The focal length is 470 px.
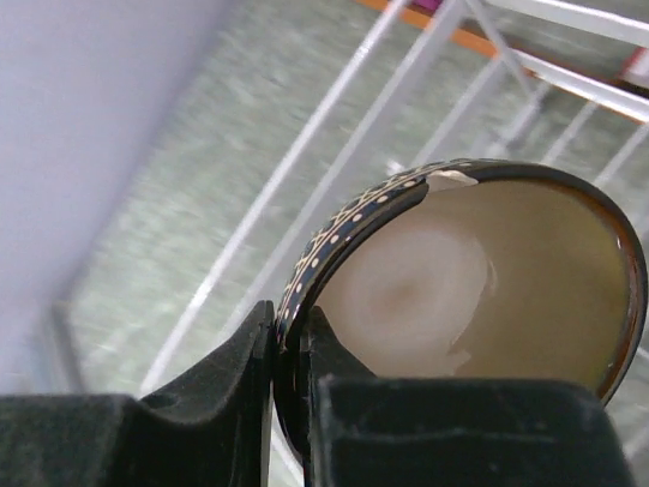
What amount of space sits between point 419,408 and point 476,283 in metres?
0.13

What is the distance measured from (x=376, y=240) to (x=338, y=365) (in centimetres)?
6.0

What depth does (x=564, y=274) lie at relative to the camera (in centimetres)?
14.7

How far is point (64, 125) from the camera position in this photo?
0.54 m

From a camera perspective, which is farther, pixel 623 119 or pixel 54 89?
pixel 54 89

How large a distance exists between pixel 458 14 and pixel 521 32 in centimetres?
11.5

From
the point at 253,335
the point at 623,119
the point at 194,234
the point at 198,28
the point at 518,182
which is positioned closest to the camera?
the point at 253,335

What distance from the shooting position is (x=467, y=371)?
15.9cm

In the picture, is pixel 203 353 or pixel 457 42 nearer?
pixel 457 42

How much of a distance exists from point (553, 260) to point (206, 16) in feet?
1.75

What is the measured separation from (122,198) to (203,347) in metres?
0.27

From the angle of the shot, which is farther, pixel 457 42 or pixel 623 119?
pixel 457 42

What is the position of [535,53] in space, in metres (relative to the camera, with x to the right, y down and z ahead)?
(0.131, -0.118, 0.298)

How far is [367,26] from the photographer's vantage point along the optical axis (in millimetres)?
397

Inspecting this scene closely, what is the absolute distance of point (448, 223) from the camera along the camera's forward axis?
0.14 meters

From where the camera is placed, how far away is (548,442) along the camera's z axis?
0.03 metres

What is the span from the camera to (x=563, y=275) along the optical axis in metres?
0.15

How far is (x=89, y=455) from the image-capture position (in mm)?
35

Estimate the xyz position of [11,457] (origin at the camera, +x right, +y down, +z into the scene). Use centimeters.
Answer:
(-2.1, 1.4, 3.0)

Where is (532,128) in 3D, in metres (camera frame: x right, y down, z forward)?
(0.126, -0.069, 0.291)

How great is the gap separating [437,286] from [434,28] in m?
0.13

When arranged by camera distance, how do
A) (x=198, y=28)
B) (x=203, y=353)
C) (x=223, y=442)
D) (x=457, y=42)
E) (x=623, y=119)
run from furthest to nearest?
(x=198, y=28) > (x=203, y=353) > (x=457, y=42) > (x=623, y=119) > (x=223, y=442)

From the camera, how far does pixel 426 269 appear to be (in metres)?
0.15
